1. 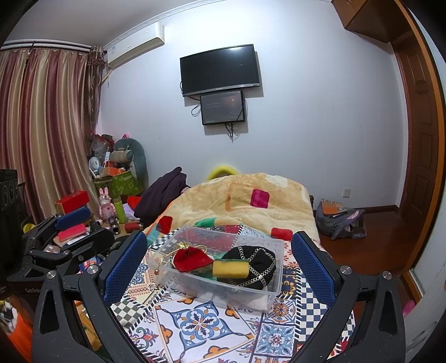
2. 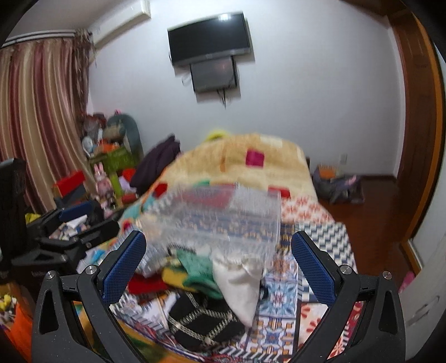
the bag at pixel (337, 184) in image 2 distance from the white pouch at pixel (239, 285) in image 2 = 134.7 centimeters
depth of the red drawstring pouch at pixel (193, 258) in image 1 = 31.9 centimeters
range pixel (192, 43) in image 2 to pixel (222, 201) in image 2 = 147.2 centimeters
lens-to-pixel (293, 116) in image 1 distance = 134.6 centimeters
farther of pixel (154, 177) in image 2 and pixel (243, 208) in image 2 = Pixel (154, 177) in image 2
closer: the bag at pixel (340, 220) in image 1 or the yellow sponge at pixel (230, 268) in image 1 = The yellow sponge
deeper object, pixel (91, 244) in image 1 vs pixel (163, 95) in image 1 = Pixel (163, 95) in image 1
